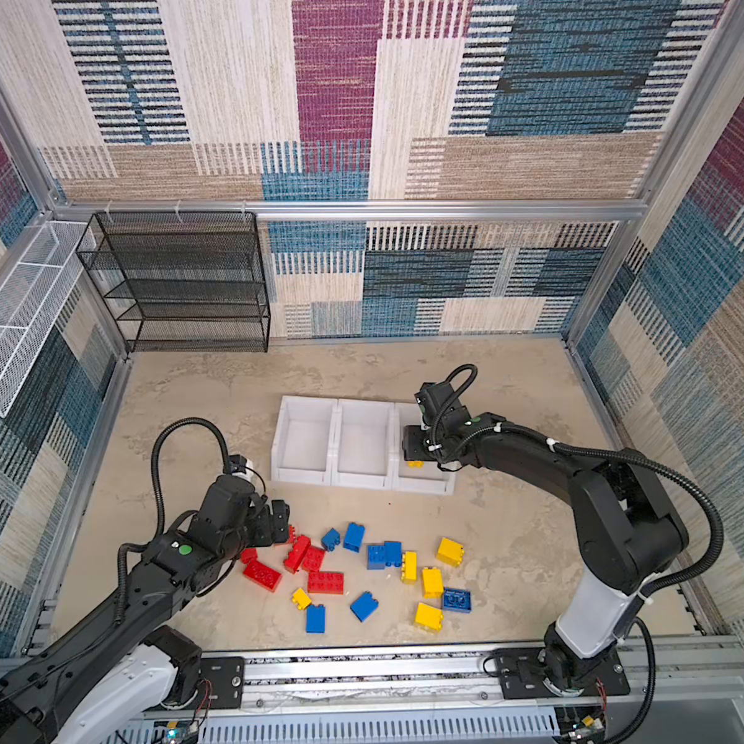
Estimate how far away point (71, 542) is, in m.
0.93
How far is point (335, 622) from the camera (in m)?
0.81
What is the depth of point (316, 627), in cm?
79.8
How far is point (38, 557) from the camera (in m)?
0.91
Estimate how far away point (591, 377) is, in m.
1.20
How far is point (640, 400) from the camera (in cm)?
101.4
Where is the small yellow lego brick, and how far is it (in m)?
(302, 601), 0.817 m
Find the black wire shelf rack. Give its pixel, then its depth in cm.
(168, 281), 111.3 cm
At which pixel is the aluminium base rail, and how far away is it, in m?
(429, 692), 0.740 m
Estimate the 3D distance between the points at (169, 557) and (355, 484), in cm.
43.6
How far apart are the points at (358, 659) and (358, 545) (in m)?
0.18
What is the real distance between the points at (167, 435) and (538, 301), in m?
0.96
